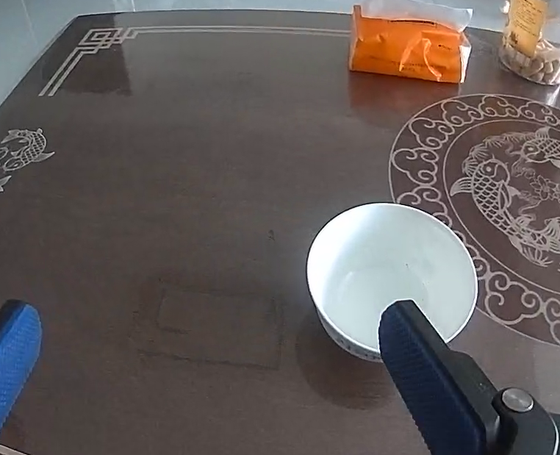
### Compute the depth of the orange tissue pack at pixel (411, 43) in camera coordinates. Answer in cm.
48.6 cm

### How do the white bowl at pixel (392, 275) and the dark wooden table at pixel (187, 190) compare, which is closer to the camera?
the white bowl

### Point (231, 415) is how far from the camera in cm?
27.2 cm

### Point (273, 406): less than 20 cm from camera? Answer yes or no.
no

